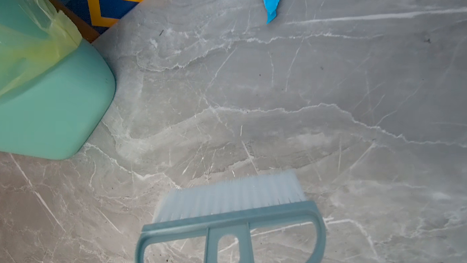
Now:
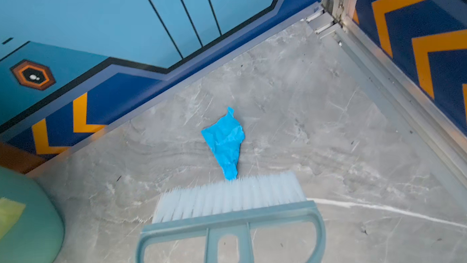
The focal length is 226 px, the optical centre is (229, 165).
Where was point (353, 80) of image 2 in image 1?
out of view
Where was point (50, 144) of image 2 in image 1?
[102, 13]
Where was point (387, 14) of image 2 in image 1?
out of view
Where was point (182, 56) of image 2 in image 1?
out of view
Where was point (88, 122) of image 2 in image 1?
out of view
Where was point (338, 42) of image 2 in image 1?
out of view
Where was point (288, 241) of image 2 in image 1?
[329, 64]
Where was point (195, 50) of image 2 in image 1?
out of view
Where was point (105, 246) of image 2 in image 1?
[149, 92]
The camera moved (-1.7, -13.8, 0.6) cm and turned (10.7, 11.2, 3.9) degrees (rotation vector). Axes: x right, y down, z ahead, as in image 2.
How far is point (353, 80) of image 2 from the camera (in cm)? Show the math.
Same point in image 1: out of view, so can't triangulate
Depth ≈ 29.9 cm
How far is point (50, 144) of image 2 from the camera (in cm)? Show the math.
Same point in image 1: (102, 13)
Lens distortion: small, but non-square pixels can throw off triangulation
Depth ≈ 41.2 cm
